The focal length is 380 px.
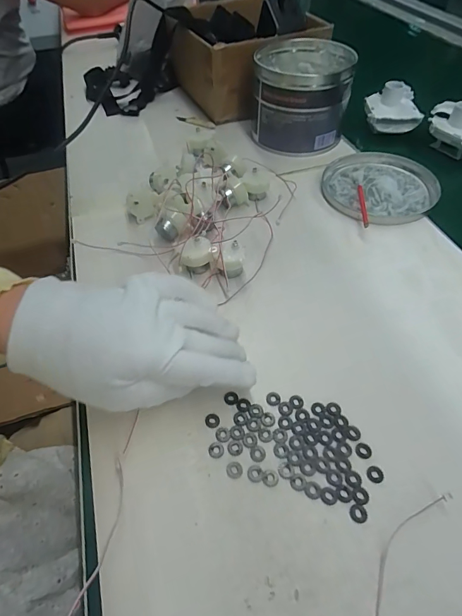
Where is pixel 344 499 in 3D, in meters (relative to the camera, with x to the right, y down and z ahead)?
(0.072, 0.122, 0.250)

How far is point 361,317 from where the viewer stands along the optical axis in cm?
34.1

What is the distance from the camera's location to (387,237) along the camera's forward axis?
405 millimetres

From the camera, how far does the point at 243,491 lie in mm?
253

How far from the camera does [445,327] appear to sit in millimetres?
334

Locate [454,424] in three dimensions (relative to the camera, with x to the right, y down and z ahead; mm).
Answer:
(161, 84, 284)

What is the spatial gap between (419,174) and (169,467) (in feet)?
1.458

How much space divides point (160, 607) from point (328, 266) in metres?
0.298

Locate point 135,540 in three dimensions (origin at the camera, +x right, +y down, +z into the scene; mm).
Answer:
(-58, 140, 231)

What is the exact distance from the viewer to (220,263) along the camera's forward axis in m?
0.355

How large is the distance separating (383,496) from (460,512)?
0.147 feet

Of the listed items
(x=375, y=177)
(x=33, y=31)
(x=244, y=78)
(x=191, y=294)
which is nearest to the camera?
(x=191, y=294)

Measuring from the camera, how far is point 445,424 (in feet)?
0.933

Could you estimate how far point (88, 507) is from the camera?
0.772 feet

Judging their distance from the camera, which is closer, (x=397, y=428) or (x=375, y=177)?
(x=397, y=428)

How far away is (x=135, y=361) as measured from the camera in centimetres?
23.1

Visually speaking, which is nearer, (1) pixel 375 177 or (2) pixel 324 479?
(2) pixel 324 479

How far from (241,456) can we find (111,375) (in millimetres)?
108

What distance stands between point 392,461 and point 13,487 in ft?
1.037

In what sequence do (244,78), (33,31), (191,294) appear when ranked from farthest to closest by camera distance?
(33,31), (244,78), (191,294)

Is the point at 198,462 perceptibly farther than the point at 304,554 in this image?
Yes

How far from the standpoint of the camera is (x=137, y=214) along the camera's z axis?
41.5cm

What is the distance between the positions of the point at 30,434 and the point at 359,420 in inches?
15.94
